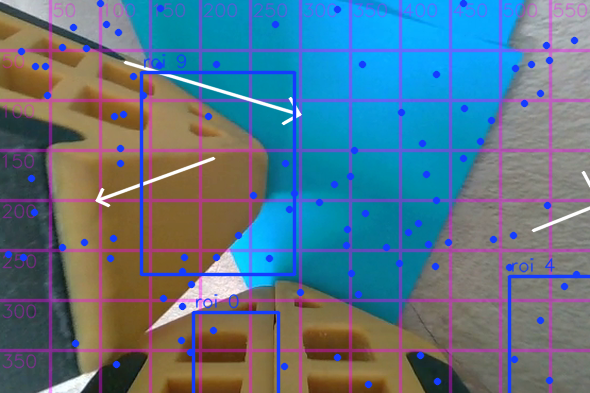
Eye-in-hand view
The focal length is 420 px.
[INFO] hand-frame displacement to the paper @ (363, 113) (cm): 1.4 right, 4.7 up, 0.2 back
